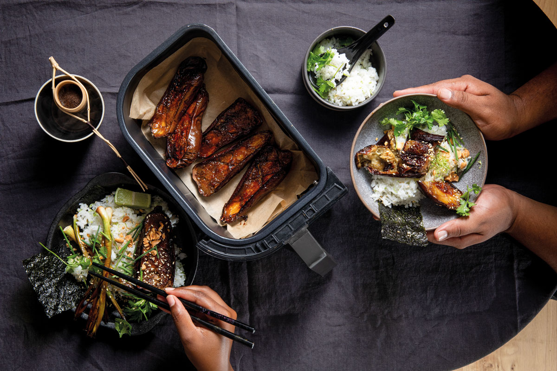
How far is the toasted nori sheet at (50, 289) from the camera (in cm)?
74.5
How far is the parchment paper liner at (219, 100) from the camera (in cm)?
76.9
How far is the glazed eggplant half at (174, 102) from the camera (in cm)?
75.1
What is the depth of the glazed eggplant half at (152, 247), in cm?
74.6
